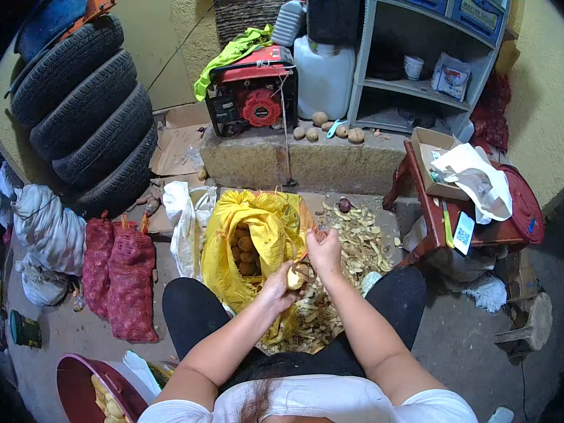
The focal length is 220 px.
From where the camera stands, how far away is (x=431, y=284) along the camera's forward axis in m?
0.760

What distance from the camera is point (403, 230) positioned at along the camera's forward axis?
981mm

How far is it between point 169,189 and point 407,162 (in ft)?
3.174

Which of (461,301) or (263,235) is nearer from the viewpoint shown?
(263,235)

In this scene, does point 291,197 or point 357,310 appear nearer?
point 357,310

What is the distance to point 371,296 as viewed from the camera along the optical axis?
0.473 m

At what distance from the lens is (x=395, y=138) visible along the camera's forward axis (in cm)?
83.8

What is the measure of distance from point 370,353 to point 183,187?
2.612 ft

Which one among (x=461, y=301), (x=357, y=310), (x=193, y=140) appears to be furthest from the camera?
(x=193, y=140)

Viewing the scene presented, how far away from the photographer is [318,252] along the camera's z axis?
40.6 centimetres

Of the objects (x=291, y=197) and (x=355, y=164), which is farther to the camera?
(x=355, y=164)

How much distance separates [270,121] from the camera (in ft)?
2.797

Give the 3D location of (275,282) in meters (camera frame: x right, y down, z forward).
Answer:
(-0.012, 0.131, 0.388)

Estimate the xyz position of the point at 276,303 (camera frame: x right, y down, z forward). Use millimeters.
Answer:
(-11, 170, 375)

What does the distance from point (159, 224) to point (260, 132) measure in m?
0.674

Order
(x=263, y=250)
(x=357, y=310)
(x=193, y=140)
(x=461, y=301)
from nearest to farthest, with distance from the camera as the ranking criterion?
(x=357, y=310)
(x=263, y=250)
(x=461, y=301)
(x=193, y=140)

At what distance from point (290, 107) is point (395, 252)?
32.02 inches

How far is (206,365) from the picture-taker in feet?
0.915

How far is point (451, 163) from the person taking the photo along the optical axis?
581mm

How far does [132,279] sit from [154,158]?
0.654m

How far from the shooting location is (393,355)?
10.70 inches

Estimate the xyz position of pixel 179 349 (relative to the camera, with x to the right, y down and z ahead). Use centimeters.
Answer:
(-23.3, 30.4, 37.1)

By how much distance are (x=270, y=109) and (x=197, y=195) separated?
474mm
